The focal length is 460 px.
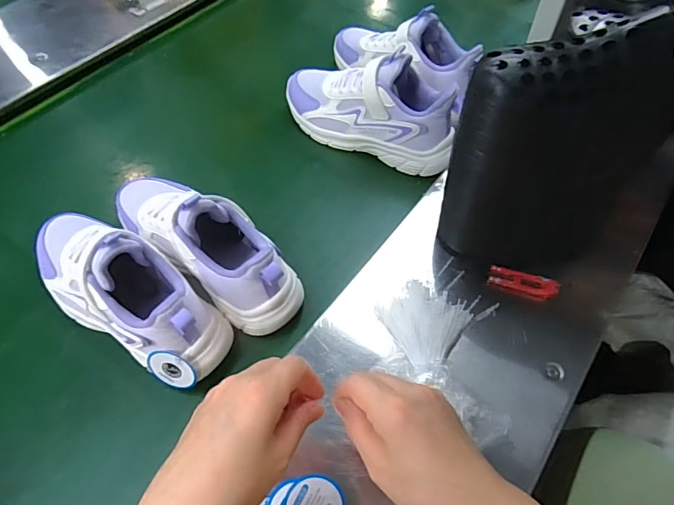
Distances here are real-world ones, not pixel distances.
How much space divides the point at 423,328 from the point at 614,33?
0.29 meters

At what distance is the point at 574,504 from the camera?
43.5 centimetres

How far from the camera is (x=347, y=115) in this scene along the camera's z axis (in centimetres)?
59.4

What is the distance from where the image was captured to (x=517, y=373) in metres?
0.43

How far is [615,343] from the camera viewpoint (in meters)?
1.01

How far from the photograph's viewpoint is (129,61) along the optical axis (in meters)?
0.76

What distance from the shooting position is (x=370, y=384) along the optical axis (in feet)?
0.97

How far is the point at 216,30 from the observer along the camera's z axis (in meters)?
0.81

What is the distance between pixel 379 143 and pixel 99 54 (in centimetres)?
47.0

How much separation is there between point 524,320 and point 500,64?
0.24 m

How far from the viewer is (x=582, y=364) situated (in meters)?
0.43

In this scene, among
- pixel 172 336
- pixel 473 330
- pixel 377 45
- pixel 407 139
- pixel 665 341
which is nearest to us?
pixel 172 336

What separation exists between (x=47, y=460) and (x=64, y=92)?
1.743 feet

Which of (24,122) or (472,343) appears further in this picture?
(24,122)

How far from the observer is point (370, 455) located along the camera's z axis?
0.938ft

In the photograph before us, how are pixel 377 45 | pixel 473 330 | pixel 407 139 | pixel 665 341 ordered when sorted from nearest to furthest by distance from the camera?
pixel 473 330, pixel 407 139, pixel 377 45, pixel 665 341

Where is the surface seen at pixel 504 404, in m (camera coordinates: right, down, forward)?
(0.151, 0.136, 0.407)

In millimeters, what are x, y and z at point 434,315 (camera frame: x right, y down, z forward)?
(94, 61, 438)

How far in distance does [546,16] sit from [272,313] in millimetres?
371

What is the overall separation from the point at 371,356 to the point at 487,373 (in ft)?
0.36

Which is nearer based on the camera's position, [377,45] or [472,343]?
[472,343]

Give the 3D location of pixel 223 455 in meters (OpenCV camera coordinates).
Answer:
(-0.060, 0.109, 0.245)

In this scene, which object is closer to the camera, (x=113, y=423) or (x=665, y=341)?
(x=113, y=423)
